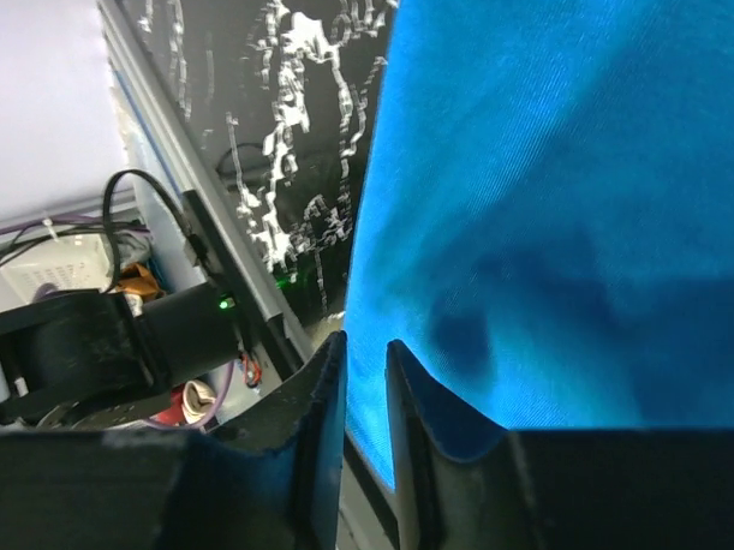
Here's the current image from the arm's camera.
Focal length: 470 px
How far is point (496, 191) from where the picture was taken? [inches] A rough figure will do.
About 4 in
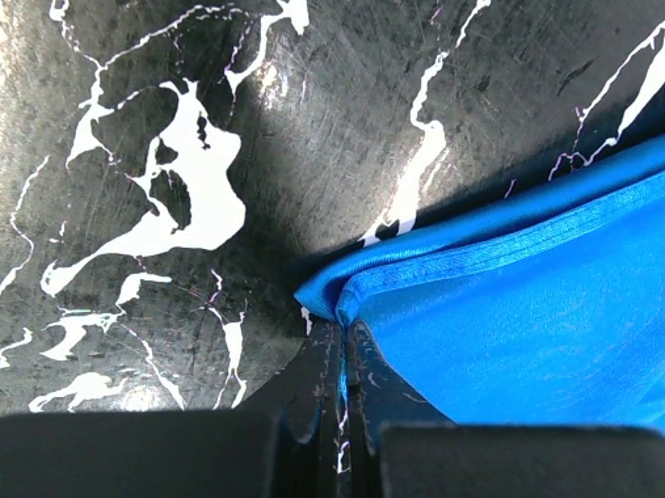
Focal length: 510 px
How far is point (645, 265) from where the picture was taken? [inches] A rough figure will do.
About 7 in
